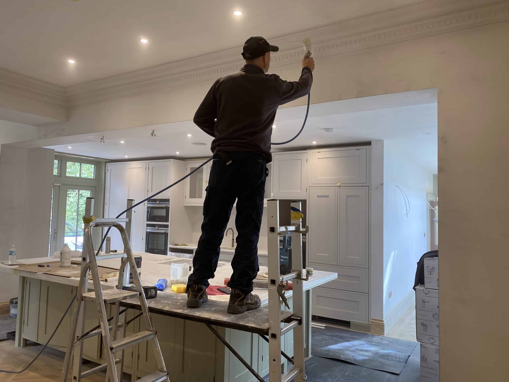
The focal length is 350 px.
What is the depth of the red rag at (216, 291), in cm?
237.1
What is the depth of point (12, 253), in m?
3.49
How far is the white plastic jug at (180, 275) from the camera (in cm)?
272.7
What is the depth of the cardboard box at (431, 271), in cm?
285.5
